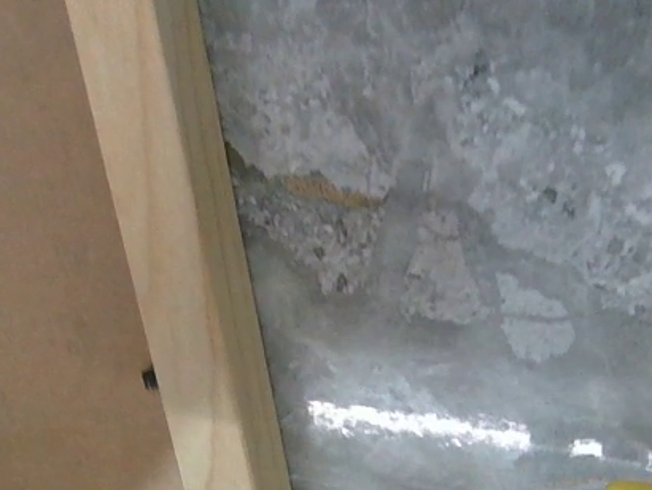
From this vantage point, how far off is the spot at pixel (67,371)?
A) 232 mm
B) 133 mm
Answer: B
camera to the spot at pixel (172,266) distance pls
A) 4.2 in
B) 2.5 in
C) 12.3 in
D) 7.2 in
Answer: A
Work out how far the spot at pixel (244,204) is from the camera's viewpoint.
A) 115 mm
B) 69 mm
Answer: A
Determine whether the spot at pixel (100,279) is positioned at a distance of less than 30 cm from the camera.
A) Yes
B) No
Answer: A
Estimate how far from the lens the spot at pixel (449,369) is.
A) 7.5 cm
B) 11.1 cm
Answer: B
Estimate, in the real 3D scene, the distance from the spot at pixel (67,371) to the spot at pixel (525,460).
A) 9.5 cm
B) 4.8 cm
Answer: A
